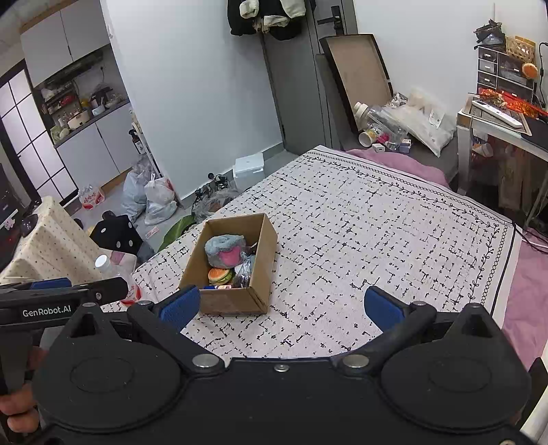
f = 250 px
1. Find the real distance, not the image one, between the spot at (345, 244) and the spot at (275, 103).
Close to 153.6 cm.
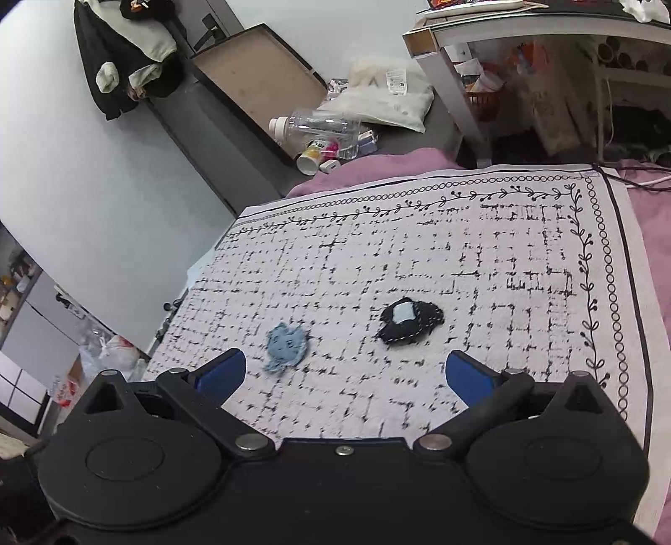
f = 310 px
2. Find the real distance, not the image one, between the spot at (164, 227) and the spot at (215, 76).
Close to 99.2 cm.
